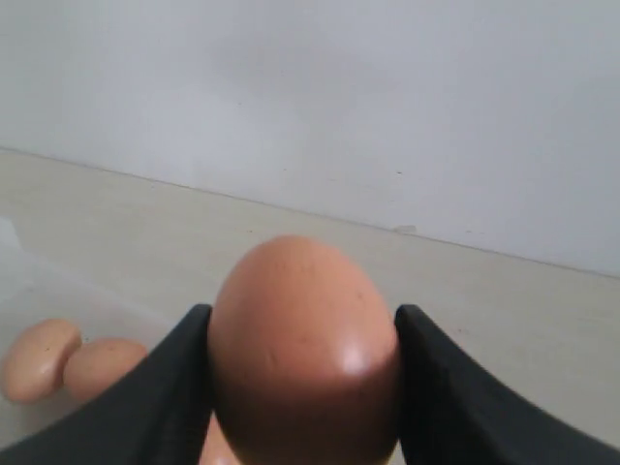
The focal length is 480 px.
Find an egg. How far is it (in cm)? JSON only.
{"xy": [304, 360], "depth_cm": 8.4}
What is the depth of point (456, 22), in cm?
36.3
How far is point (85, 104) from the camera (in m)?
0.561
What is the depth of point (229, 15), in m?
0.430
